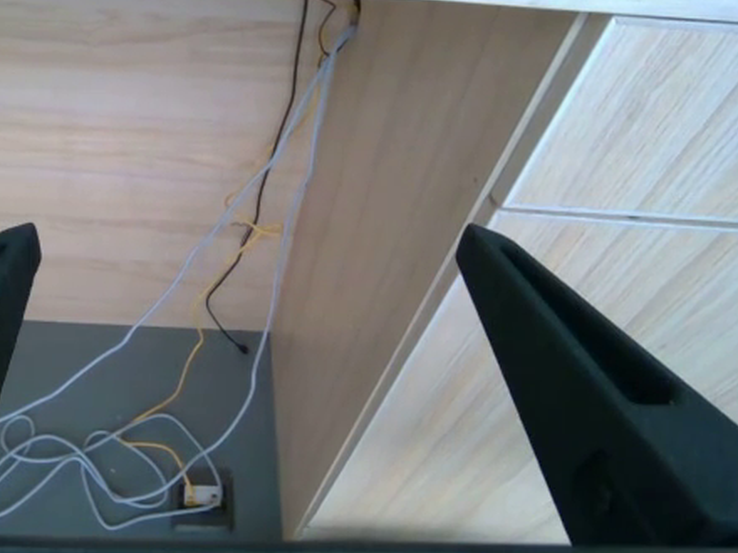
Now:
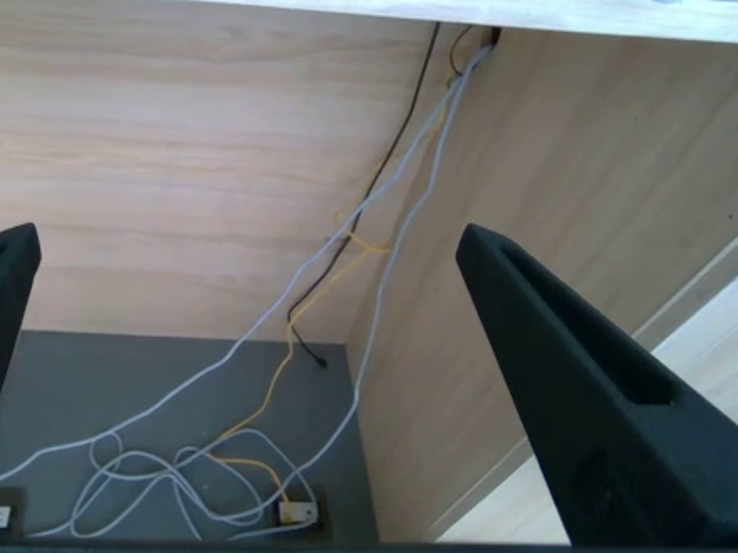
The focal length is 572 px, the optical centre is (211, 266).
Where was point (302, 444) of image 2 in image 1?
[210, 429]
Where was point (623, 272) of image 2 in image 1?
[417, 242]
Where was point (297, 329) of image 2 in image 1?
[217, 316]
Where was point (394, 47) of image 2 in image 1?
[270, 29]
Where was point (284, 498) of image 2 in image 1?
[186, 481]
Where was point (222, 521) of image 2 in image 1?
[124, 504]
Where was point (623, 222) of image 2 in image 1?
[419, 193]
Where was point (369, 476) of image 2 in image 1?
[278, 461]
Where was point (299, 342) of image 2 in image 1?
[219, 329]
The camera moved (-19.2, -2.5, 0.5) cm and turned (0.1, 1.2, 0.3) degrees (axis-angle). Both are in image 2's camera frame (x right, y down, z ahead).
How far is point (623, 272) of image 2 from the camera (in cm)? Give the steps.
Same point in image 1: (417, 242)
Lens distortion: small
Without the rotation = (417, 242) rotated by (-0.1, -1.2, -0.3) degrees = (403, 242)
Shift in x = 403 − 623 = -220 px
Pixels from centre = 403 − 211 = 192 px
Depth = (focal length × move right − pixels from centre × move ahead) / shift = (572 × (-19.2) − 192 × 0.5) / (-220) = (-10982.4 − 96) / (-220) = -11078.4 / (-220) = 50.4 cm
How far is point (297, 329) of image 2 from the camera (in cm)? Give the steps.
Same point in image 1: (217, 316)
Lens distortion: small
Without the rotation = (217, 316) rotated by (-0.1, -1.2, -0.3) degrees = (205, 317)
Shift in x = 205 − 297 = -92 px
Pixels from centre = 205 − 211 = -6 px
Depth = (focal length × move right − pixels from centre × move ahead) / shift = (572 × (-19.2) − (-6) × 0.5) / (-92) = (-10982.4 − (-3)) / (-92) = -10979.4 / (-92) = 119.3 cm
